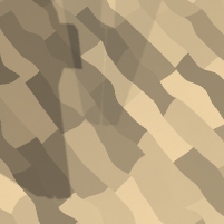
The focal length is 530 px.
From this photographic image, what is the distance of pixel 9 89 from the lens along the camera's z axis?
7.89 inches

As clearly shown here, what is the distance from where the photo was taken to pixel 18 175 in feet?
0.623

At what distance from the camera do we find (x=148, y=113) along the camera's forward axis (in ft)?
0.642

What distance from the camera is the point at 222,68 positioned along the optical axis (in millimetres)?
200
